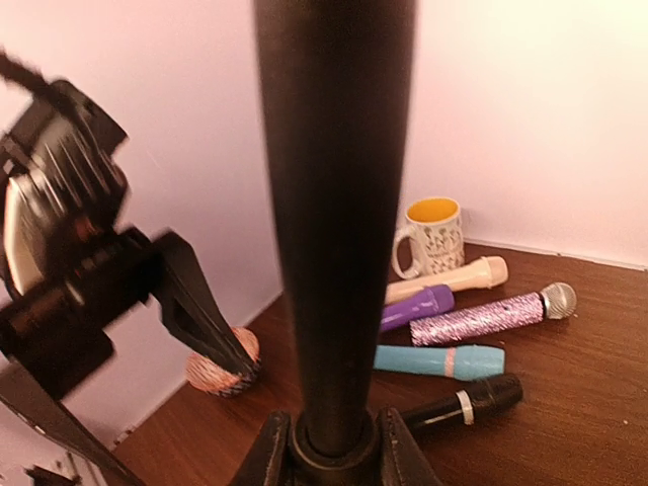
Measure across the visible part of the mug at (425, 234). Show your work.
True size ~ 12.1 cm
Opposite edges: (422, 199), (430, 273)
Apparent size = sqrt((430 - 422)**2 + (273 - 199)**2) = 74 px
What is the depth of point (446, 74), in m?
0.501
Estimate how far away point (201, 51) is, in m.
0.499
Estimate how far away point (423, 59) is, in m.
0.509
